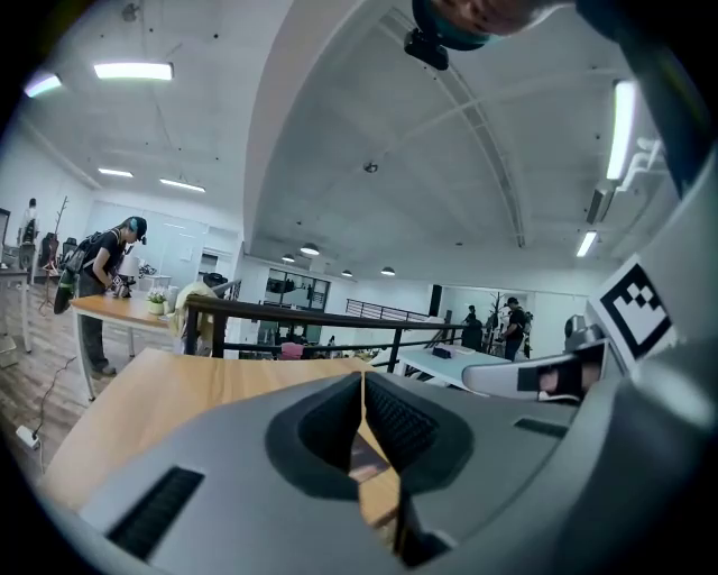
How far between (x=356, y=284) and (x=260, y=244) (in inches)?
163.01

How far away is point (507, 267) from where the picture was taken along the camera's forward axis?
12.418 feet

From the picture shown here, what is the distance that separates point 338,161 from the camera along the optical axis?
2545 millimetres

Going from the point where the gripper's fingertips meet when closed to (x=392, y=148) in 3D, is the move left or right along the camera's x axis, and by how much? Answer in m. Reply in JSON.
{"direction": "right", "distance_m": 0.494}

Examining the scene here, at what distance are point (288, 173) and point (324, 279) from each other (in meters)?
4.569

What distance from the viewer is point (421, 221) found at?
13.156ft

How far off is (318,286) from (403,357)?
593.9cm

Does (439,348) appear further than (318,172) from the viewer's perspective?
No

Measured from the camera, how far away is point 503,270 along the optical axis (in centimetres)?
387.1

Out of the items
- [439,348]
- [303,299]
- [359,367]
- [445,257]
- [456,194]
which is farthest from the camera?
[303,299]

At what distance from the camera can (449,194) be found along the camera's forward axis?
283.1 cm

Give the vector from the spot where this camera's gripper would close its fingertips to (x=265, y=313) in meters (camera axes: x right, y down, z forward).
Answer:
(-0.521, 0.087, 0.734)

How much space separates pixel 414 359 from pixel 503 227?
414.9 centimetres

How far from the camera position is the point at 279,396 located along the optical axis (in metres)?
0.071

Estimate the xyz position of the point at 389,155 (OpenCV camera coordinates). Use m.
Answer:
(0.488, -2.125, 2.268)

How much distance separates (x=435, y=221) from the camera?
151.78 inches

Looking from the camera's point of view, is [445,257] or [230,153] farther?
[445,257]

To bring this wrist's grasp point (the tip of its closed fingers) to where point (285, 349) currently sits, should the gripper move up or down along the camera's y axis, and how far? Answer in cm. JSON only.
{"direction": "down", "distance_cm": 30.9}

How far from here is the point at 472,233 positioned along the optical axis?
3.875m

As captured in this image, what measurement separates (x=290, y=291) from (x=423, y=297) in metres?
5.123

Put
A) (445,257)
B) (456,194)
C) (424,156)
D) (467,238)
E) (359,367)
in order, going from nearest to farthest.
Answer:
(359,367) → (424,156) → (456,194) → (467,238) → (445,257)

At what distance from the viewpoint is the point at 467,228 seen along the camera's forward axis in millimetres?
3773

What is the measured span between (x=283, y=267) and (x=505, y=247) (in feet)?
24.681

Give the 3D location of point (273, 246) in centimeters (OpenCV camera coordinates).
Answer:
(-323.2, -156.4, 582.4)

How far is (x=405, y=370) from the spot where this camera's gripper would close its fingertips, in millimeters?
1440

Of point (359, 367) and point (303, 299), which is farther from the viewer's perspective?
point (303, 299)

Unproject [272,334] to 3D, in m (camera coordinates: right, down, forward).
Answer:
(-3.649, 1.926, 6.458)
